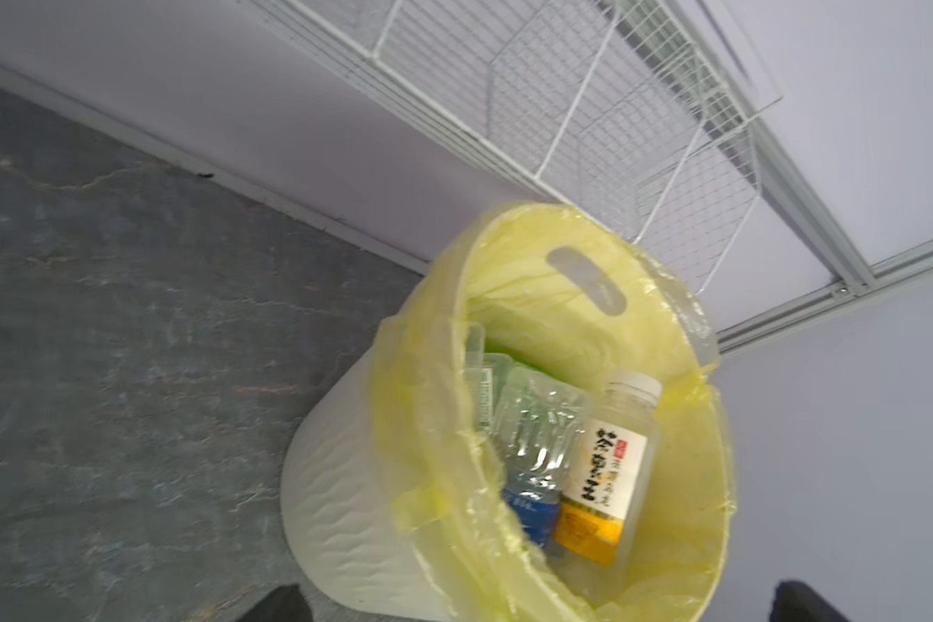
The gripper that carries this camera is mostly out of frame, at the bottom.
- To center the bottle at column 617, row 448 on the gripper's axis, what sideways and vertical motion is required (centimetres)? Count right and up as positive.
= [6.2, -11.5]
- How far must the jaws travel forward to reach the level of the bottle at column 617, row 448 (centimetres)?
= 19.8
